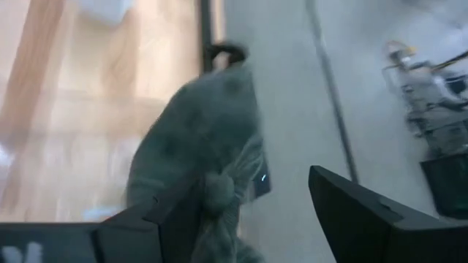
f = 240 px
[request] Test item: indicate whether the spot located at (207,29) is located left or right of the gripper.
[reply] left
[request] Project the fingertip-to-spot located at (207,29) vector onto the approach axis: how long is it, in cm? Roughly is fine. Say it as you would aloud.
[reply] thirty-four centimetres
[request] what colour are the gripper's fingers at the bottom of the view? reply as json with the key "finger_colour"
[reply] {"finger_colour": "black"}
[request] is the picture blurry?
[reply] yes, quite blurry
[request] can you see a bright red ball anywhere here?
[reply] no, there's no red ball in view.
